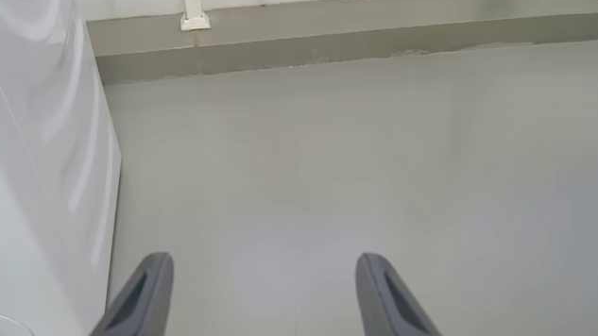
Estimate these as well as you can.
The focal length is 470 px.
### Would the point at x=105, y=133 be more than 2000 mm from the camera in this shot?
No.

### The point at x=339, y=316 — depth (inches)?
22.5 in.

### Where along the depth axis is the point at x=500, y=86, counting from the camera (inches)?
40.8 in.

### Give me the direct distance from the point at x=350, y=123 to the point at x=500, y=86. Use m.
0.356 m.

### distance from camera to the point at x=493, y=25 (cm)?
116.8 cm.

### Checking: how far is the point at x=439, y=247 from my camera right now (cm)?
66.9 cm.

